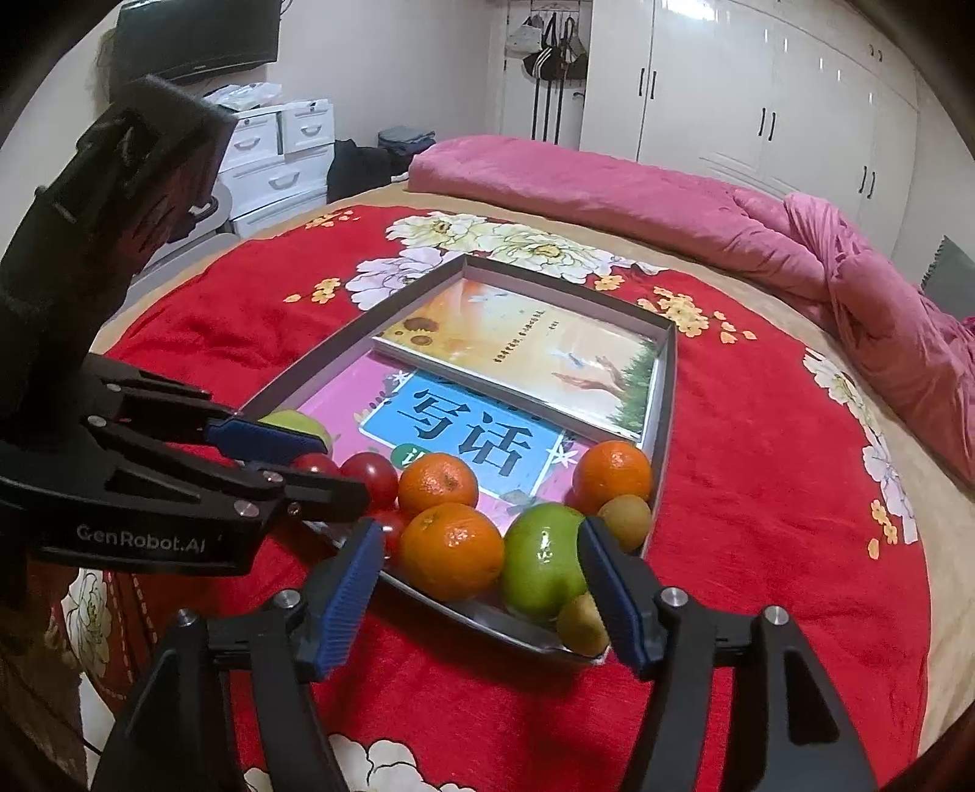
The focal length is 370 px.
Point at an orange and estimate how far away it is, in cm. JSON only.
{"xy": [451, 551], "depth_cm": 13.2}
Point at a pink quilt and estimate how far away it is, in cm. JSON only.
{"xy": [594, 188], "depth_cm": 58.4}
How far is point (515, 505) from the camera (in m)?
0.20
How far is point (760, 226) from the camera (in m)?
0.50
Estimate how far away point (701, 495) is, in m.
0.20
